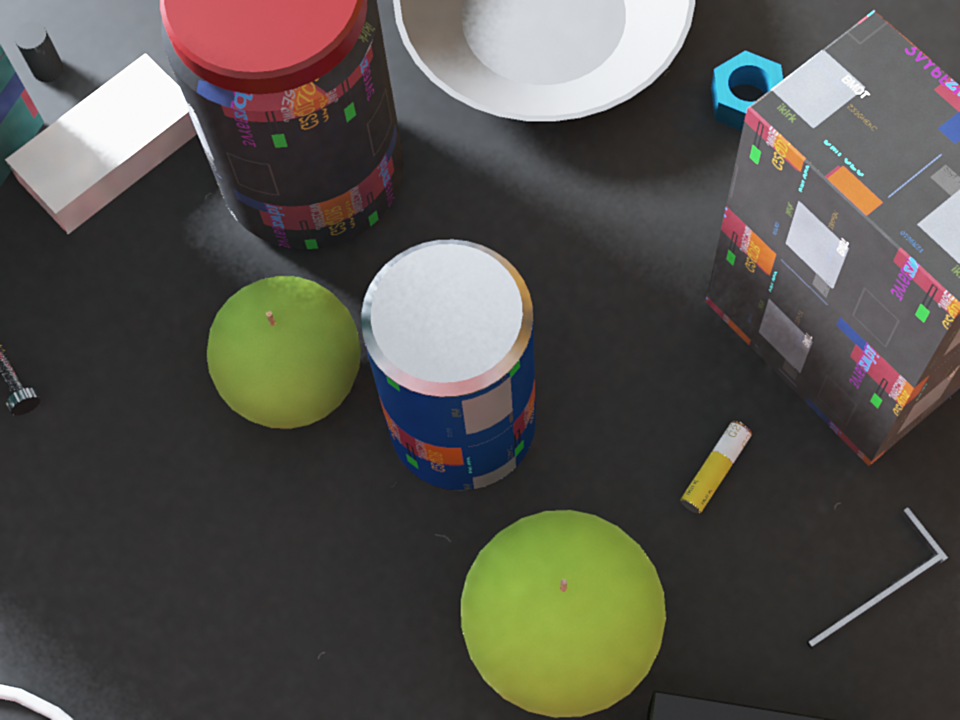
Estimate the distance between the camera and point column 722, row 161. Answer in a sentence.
It's 29.8 inches away.

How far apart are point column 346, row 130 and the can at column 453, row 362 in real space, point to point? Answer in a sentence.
I get 5.1 inches.

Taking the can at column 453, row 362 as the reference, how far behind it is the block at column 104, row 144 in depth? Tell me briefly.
by 6.3 inches

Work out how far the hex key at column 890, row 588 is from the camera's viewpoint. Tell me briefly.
26.3 inches or so.

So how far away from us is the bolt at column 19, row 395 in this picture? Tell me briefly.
27.9 inches or so.

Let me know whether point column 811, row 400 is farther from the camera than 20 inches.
Yes.

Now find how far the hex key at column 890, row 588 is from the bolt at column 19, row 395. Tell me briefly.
Approximately 15.5 inches.

